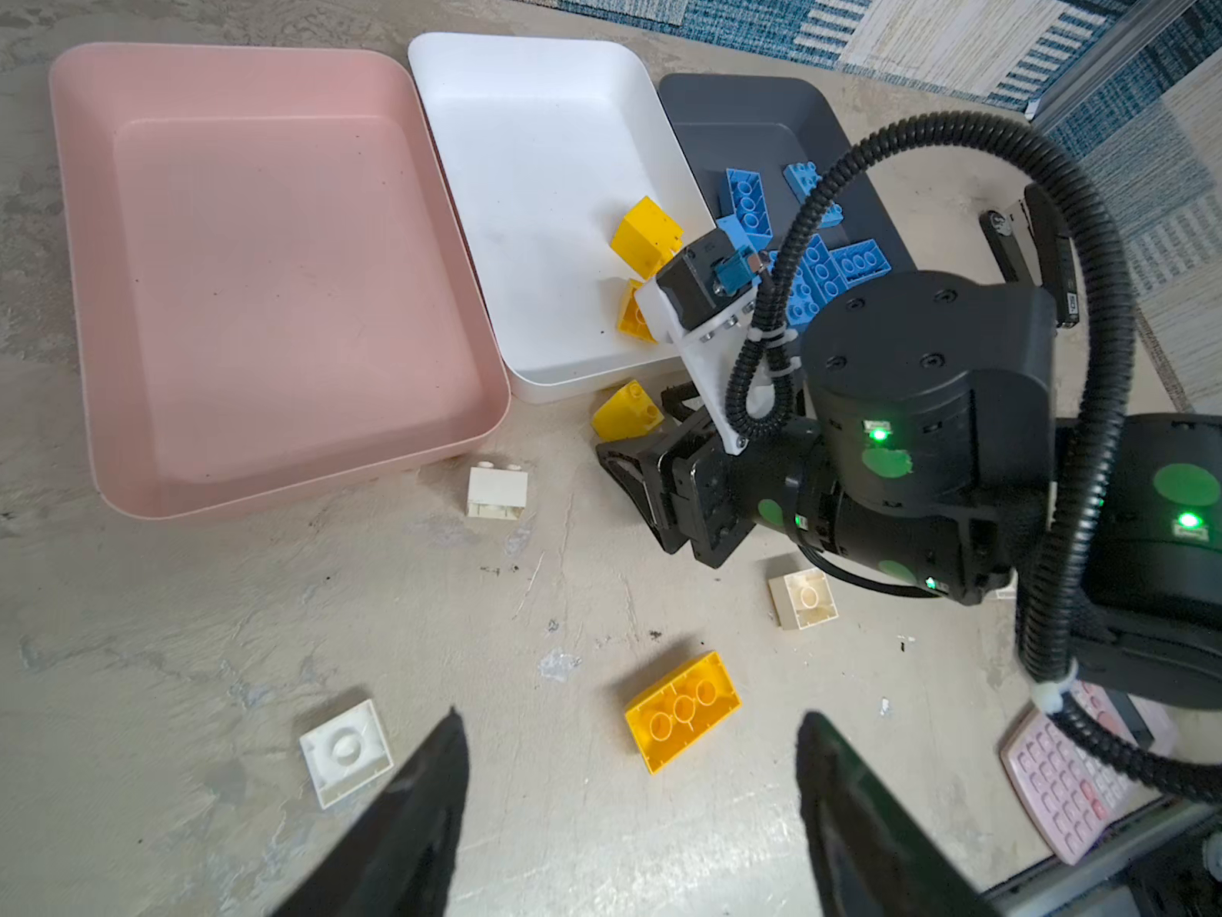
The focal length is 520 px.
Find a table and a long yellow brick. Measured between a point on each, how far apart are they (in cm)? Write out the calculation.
Table: at (162, 632), depth ~ 24.5 cm
Long yellow brick: at (681, 709), depth ~ 29.1 cm
Offset in the image plane ~ 25.7 cm
Depth offset = 29.1 - 24.5 = 4.6 cm
Total distance = sqrt(offset in the image plane**2 + depth offset**2) = sqrt(25.7**2 + 4.6**2) = 26.1 cm
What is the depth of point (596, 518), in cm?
32.9
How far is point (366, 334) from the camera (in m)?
0.320
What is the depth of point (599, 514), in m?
0.331
